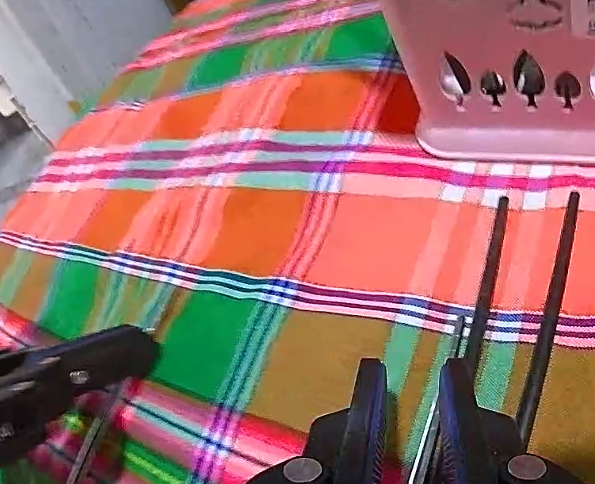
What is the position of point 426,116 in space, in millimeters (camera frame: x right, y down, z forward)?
(52, -53, 193)

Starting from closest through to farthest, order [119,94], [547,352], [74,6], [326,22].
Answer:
1. [547,352]
2. [326,22]
3. [119,94]
4. [74,6]

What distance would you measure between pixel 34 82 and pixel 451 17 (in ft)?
6.53

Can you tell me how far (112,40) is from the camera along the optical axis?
127.5 centimetres

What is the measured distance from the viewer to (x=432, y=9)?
14.6 cm

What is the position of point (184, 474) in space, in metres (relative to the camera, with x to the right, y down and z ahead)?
(-0.044, 0.082, 0.160)

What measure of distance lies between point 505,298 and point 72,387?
0.16 meters

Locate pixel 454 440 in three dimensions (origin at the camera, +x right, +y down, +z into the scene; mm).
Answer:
(29, 39, 85)

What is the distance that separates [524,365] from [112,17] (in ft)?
4.77

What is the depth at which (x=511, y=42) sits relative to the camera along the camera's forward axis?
14.3 centimetres

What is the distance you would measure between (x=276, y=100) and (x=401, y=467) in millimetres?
207

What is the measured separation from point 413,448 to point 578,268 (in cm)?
7.8

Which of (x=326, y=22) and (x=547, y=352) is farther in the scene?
(x=326, y=22)

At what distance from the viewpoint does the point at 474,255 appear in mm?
159

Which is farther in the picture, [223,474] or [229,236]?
[229,236]

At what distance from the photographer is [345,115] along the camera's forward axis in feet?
0.78

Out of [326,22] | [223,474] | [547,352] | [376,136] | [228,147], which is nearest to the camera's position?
[547,352]

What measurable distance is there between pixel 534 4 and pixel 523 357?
4.35 inches

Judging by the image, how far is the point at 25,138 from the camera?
2868mm

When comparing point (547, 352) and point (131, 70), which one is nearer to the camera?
point (547, 352)

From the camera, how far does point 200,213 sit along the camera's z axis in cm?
24.1

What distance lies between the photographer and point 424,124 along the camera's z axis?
19.8 cm

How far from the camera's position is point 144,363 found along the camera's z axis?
0.638ft
